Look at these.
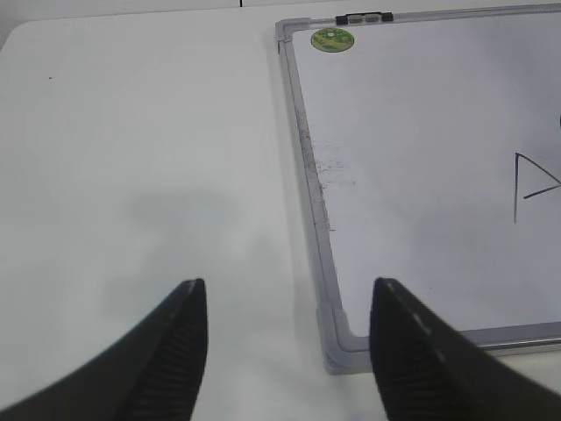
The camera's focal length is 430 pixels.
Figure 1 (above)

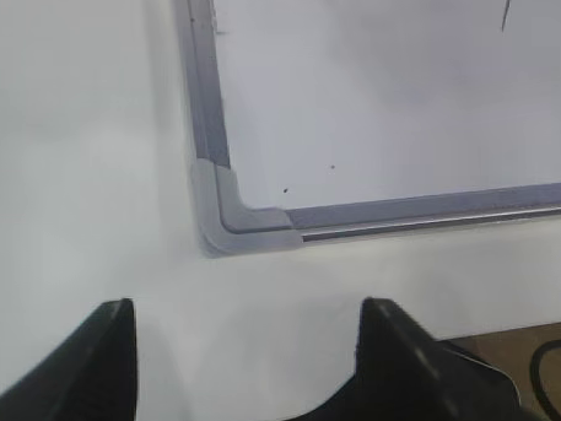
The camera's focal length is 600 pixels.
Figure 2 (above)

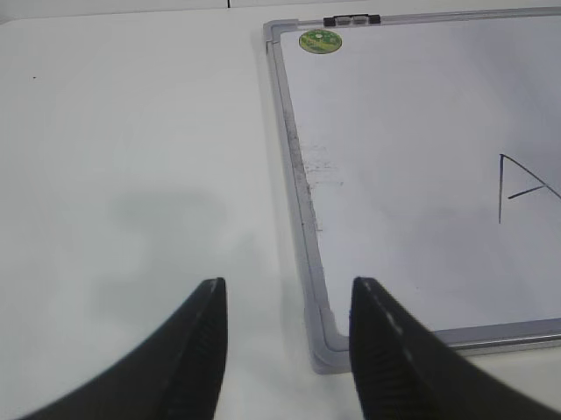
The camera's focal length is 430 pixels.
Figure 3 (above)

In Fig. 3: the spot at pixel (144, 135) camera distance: 17.7 inches
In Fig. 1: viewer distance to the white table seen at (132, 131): 18.0 inches
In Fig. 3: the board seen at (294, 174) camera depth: 15.8 inches
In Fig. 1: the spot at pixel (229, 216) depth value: 15.1 inches
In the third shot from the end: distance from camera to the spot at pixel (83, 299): 13.3 inches
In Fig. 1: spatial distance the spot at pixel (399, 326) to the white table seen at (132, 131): 16.5 inches
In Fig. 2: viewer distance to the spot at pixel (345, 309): 11.7 inches
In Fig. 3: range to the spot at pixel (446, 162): 16.2 inches
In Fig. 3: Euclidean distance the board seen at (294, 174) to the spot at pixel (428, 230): 5.0 inches
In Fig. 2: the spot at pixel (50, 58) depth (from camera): 11.3 inches
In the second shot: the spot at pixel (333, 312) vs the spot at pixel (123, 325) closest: the spot at pixel (123, 325)
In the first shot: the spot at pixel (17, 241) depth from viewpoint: 14.7 inches
